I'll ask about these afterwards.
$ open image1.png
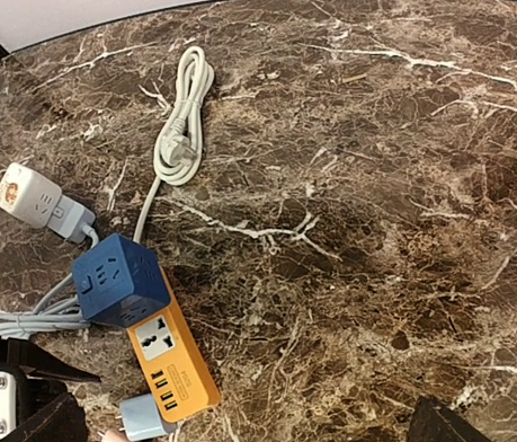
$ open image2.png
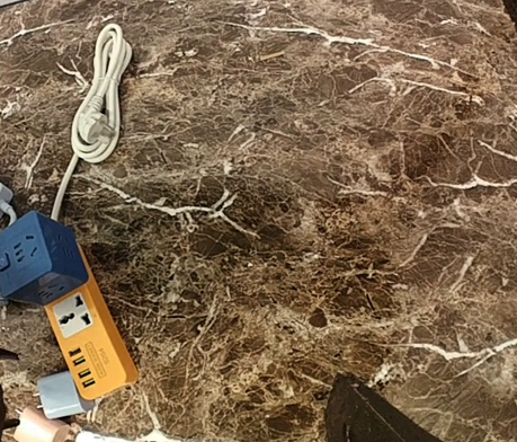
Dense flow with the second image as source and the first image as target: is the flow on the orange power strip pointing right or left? Right.
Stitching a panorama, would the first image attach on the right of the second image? No.
